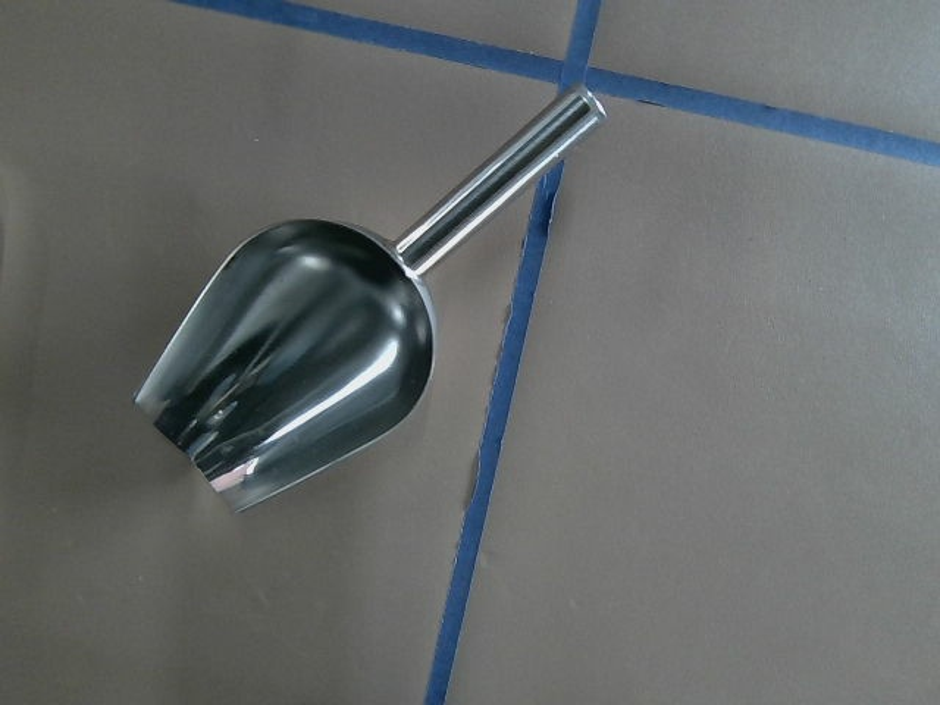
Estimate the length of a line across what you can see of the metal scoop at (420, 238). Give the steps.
True span: about 23.2 cm
Endpoints: (190, 456), (581, 87)
Apparent span = sqrt((581 - 190)^2 + (456 - 87)^2) = 538 px
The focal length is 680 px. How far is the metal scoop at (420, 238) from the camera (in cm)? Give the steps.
Distance from the camera = focal length * true span / apparent span = 680 * 23.2 / 538 = 29.3 cm
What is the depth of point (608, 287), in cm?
31.7
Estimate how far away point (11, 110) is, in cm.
30.8
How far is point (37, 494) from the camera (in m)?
0.333
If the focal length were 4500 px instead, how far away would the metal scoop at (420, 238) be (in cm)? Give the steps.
Distance from the camera = focal length * true span / apparent span = 4500 * 23.2 / 538 = 194.1 cm
